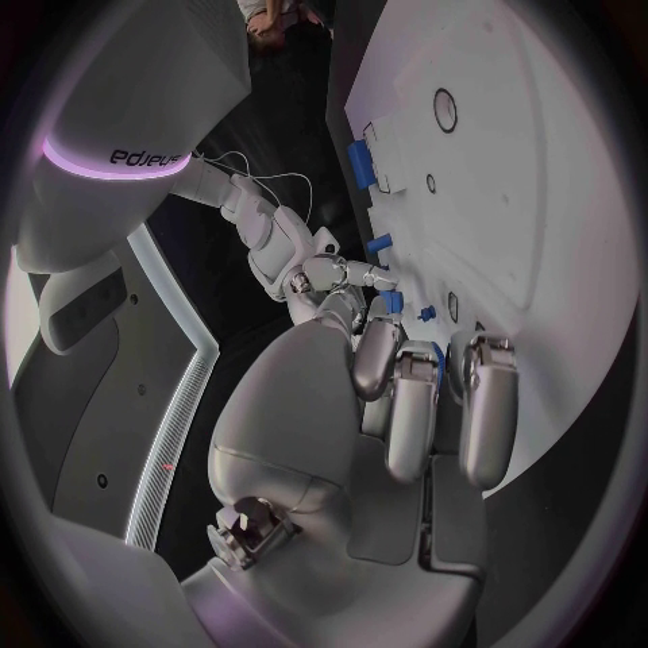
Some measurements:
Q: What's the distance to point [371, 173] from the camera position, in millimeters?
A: 229
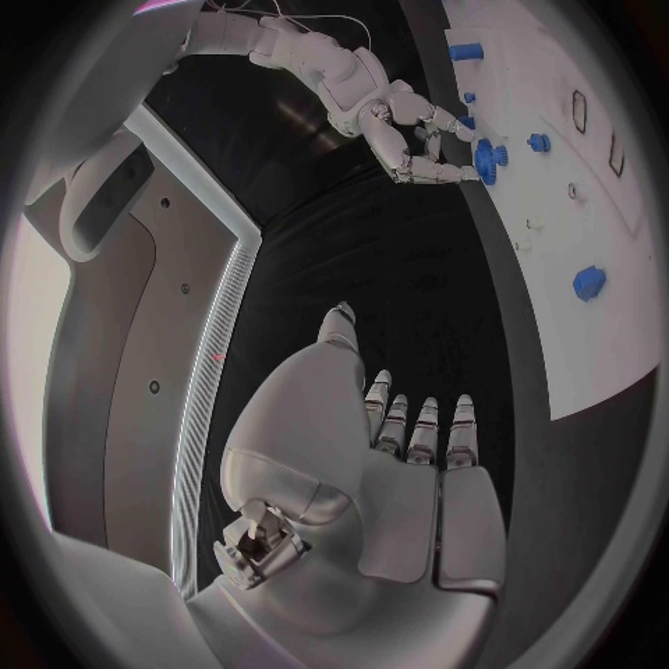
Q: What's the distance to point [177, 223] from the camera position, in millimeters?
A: 1095
